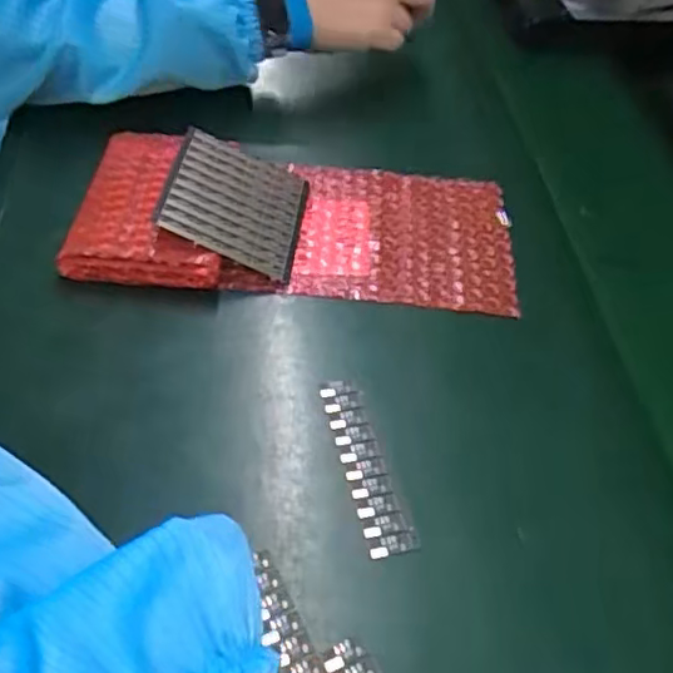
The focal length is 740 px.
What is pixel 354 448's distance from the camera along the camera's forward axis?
1.219 ft

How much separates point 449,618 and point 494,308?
18.5 cm

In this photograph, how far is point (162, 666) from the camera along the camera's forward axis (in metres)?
0.23

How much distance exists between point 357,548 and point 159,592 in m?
0.12

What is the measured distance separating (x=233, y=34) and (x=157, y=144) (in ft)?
0.32

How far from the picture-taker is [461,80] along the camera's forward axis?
0.56 metres

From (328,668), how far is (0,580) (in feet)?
0.45

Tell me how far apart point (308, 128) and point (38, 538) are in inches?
17.14

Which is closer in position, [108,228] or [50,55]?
[108,228]

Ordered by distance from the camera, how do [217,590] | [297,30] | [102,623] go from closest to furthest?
[102,623]
[217,590]
[297,30]

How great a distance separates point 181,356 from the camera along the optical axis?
0.40 metres

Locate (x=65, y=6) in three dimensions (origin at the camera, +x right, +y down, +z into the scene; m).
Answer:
(-0.185, -0.225, 0.488)

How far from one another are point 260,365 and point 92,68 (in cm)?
25.5

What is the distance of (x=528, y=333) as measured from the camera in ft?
1.41

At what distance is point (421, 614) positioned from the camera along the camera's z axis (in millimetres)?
324

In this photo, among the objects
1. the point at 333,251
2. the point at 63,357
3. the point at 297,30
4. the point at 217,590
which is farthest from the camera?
the point at 297,30

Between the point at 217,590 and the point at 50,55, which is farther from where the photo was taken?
the point at 50,55

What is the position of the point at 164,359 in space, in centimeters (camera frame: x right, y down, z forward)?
(-9.5, 1.2, 40.1)

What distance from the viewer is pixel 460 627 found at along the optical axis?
32.3 cm

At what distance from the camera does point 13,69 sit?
502 millimetres

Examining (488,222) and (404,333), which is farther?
(488,222)

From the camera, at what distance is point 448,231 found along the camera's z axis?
47.8 centimetres

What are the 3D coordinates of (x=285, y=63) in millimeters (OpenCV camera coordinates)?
(-43, -221, 594)
